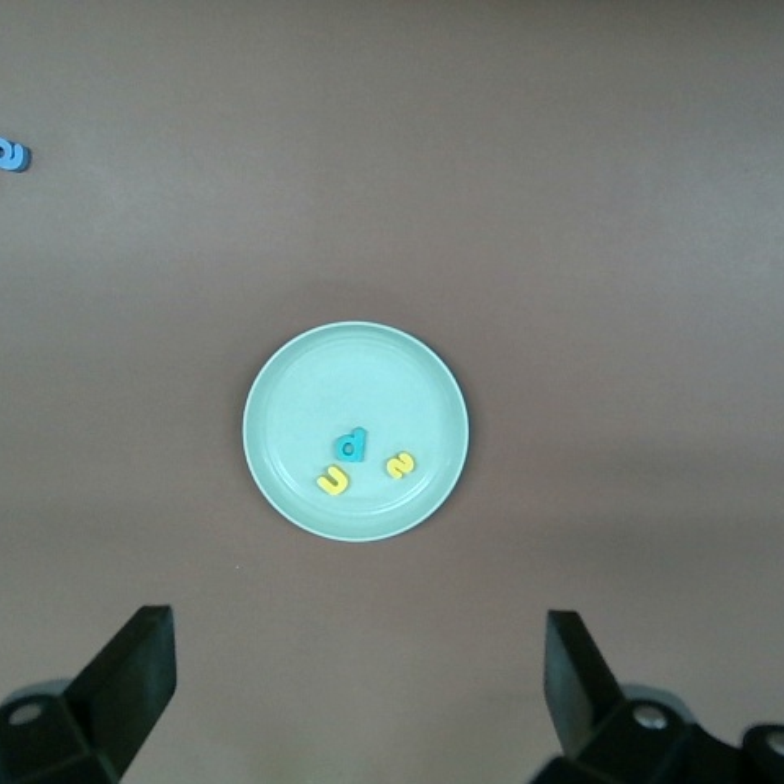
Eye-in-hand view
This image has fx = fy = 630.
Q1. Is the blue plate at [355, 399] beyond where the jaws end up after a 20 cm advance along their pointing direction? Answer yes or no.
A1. yes

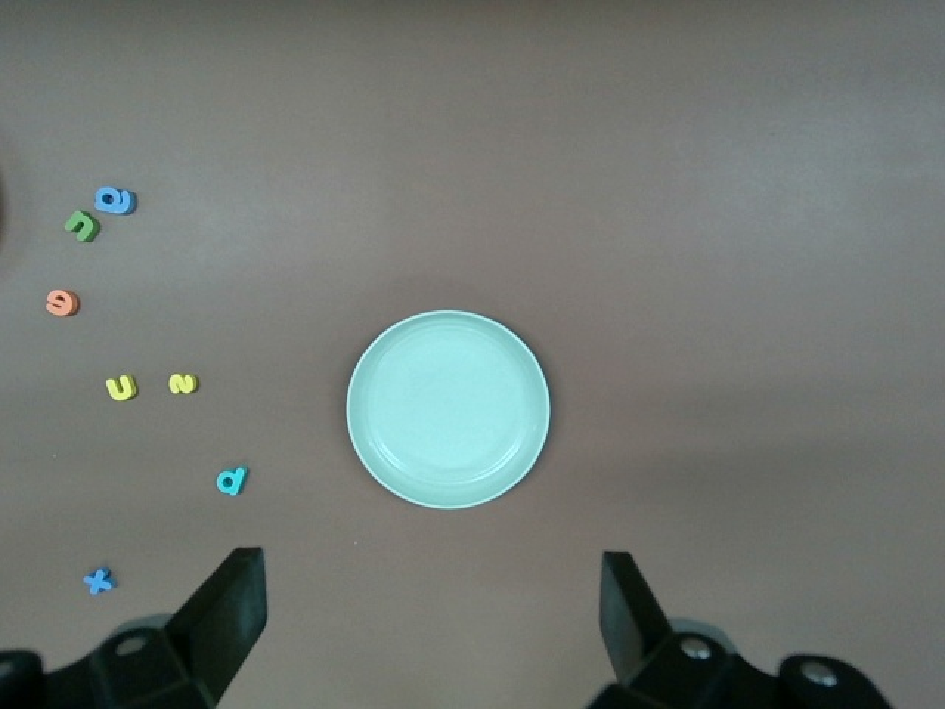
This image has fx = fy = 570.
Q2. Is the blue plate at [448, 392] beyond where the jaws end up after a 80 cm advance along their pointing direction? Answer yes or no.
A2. no

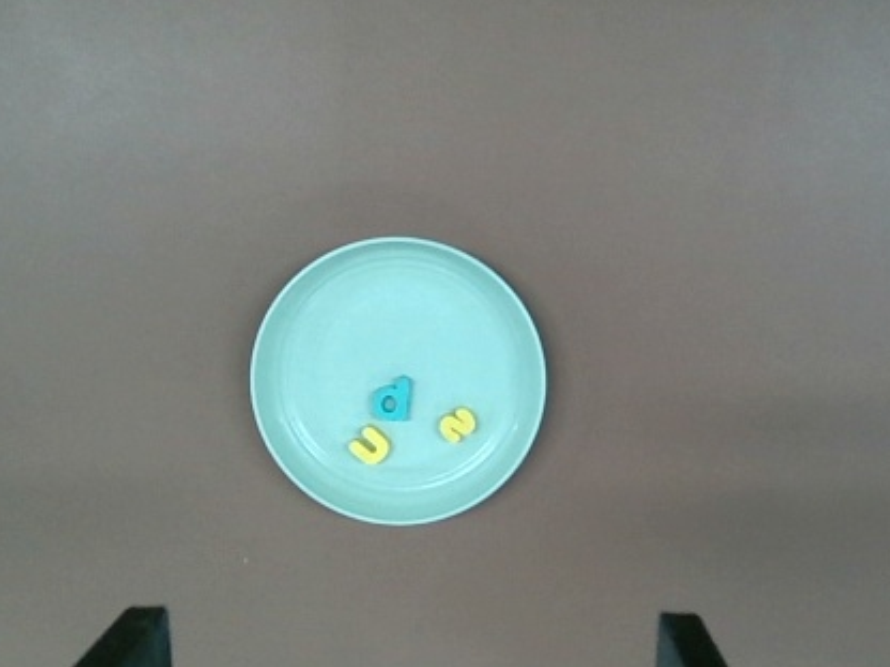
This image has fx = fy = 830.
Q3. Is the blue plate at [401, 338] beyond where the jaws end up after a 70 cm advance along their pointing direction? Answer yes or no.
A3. no

